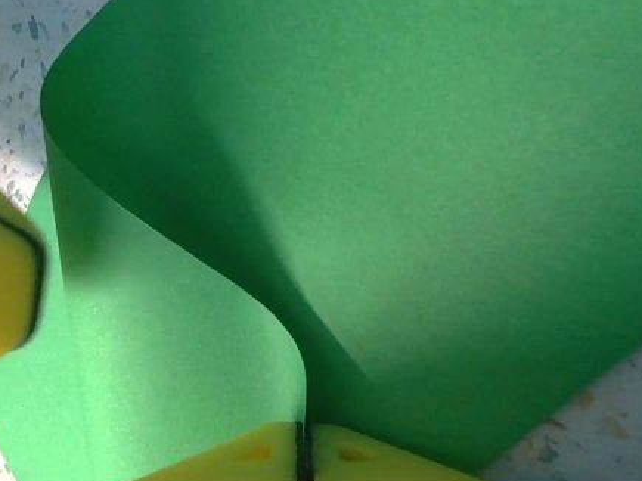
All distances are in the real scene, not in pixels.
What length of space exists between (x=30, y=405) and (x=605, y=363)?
0.125m

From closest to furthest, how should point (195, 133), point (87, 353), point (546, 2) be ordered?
point (546, 2), point (195, 133), point (87, 353)

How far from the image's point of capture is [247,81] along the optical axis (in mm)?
92

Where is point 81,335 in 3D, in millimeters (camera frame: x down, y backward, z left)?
(20, -119, 50)

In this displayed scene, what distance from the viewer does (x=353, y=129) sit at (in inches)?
3.29

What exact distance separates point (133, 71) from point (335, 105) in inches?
1.67

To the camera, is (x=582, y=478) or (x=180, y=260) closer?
(x=582, y=478)

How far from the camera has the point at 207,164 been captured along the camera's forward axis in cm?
9.7

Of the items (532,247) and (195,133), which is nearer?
(532,247)

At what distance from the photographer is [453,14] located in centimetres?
7.5

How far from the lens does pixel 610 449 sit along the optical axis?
0.237ft

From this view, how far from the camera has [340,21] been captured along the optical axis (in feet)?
0.271

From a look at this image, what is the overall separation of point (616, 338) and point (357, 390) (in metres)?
0.036

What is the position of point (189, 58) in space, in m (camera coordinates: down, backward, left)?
(-0.031, -0.097, 0.022)

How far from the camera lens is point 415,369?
8.3 cm

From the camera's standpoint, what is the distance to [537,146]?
71 mm

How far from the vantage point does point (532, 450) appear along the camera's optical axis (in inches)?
3.04

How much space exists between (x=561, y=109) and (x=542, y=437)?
0.042 m

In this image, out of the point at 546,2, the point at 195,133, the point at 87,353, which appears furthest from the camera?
the point at 87,353

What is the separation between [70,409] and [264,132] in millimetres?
82

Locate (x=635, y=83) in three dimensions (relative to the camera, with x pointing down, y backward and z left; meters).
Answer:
(-0.018, -0.066, -0.035)

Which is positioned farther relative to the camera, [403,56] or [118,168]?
[118,168]
